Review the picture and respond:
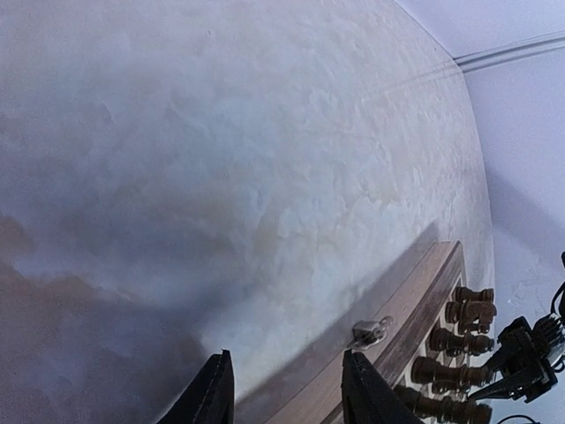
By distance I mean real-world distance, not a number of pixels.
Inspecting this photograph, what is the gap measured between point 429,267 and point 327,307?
115 millimetres

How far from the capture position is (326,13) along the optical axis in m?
0.173

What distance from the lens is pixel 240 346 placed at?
10.9 cm

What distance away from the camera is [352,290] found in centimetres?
16.1

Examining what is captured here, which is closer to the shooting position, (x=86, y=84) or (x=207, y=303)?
(x=86, y=84)

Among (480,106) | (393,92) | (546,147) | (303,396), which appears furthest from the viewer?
(480,106)

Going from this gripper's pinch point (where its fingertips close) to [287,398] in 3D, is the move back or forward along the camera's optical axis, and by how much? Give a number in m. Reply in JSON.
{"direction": "forward", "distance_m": 0.028}

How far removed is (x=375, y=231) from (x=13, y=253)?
0.577 feet

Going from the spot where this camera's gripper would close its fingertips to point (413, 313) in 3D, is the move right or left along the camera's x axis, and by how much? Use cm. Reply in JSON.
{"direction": "right", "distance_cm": 7.6}

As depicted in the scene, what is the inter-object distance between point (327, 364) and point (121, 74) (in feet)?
0.501

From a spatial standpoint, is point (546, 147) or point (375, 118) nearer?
point (375, 118)

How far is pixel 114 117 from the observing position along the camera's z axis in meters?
0.084

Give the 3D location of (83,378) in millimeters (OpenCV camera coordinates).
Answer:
(-58, 48, 69)

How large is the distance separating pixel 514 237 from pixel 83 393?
73.2 cm

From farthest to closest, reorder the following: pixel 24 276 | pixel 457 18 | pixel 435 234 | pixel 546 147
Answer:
pixel 546 147
pixel 457 18
pixel 435 234
pixel 24 276

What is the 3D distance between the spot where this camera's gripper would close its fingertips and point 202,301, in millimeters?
36

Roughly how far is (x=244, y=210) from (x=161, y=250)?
0.118 feet

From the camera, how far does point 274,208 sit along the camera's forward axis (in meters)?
0.127

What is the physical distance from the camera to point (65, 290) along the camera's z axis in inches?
2.76

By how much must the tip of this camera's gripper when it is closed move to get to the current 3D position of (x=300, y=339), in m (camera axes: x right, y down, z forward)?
(0.006, 0.005, 0.036)

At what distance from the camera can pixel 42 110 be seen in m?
0.068

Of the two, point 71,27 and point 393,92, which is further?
point 393,92

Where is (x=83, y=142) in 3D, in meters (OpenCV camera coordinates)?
(-0.059, -0.020, 0.077)

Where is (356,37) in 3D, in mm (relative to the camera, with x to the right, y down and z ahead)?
(52, -126, 196)

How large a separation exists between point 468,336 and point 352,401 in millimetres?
170

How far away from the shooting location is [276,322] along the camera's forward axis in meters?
0.122

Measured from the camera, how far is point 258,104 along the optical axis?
0.414ft
